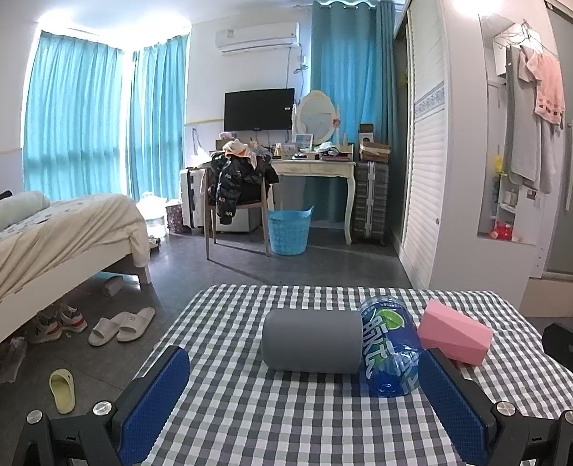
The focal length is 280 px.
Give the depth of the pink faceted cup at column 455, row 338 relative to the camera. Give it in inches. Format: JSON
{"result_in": 10.5}
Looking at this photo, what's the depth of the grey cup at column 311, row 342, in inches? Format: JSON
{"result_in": 10.2}
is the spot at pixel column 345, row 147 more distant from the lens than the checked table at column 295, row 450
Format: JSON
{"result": true}
